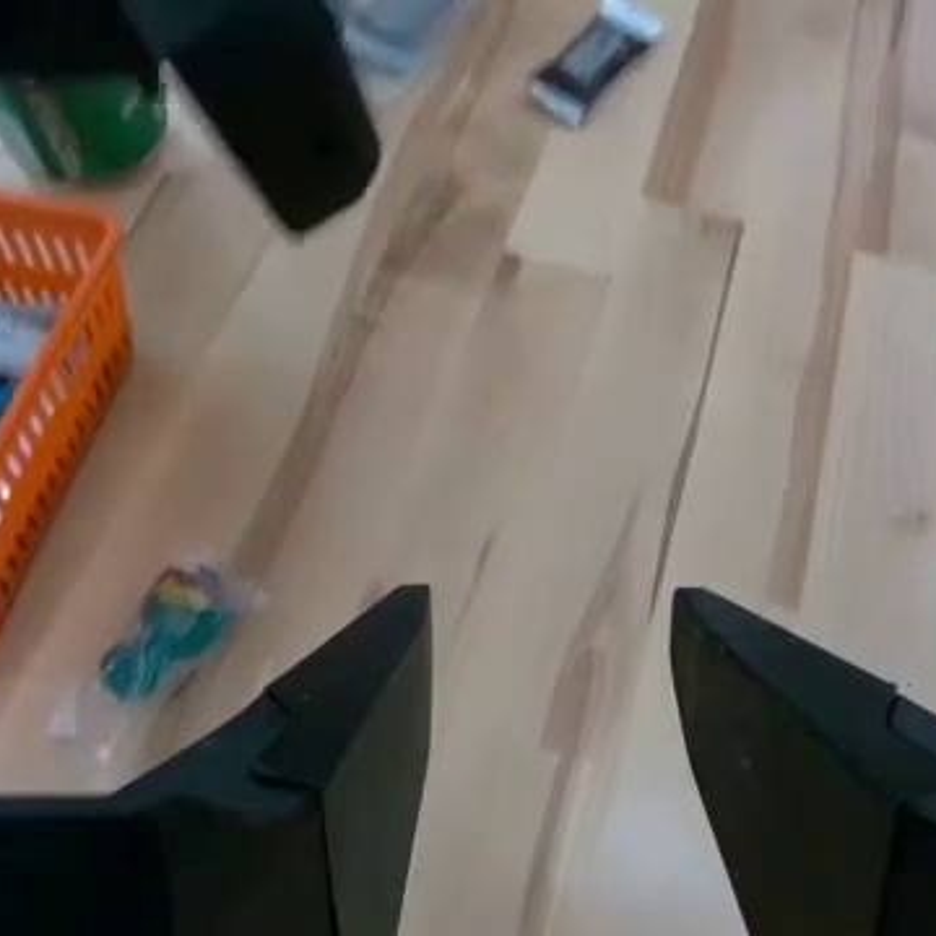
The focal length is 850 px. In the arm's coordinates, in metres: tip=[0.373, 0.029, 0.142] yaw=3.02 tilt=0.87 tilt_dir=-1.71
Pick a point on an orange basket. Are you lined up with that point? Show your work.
Orange basket: pixel (32, 495)
Going straight down, the gripper lands at: (505, 803)
Error right in the image: about -0.143 m
Error up in the image: about 0.083 m
Image right, in the arm's axes = (cos(yaw), sin(yaw)) = (cos(3.02), sin(3.02)) = (-0.993, 0.121)
Image up, in the arm's axes = (-sin(yaw), cos(yaw)) = (-0.121, -0.993)
Move = error right * image right + error up * image up = -0.143 * (-0.993, 0.121) + 0.083 * (-0.121, -0.993) = (0.132, -0.100) m
New position = tip + move = (0.373, 0.029) + (0.132, -0.100) = (0.505, -0.071) m
Length of the move = sqrt(0.132^2 + (-0.100)^2) = 0.166 m
Lined up (within 0.02 m)? 0.166 >= 0.02, so no
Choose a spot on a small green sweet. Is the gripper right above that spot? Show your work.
Small green sweet: pixel (165, 625)
Going straight down, the gripper lands at: (505, 803)
Error right in the image: about -0.100 m
Error up in the image: about 0.047 m
Image right, in the arm's axes = (cos(yaw), sin(yaw)) = (cos(3.02), sin(3.02)) = (-0.993, 0.121)
Image up, in the arm's axes = (-sin(yaw), cos(yaw)) = (-0.121, -0.993)
Move = error right * image right + error up * image up = -0.100 * (-0.993, 0.121) + 0.047 * (-0.121, -0.993) = (0.094, -0.059) m
New position = tip + move = (0.373, 0.029) + (0.094, -0.059) = (0.467, -0.030) m
Length of the move = sqrt(0.094^2 + (-0.059)^2) = 0.111 m
Lined up (within 0.02 m)? 0.111 >= 0.02, so no
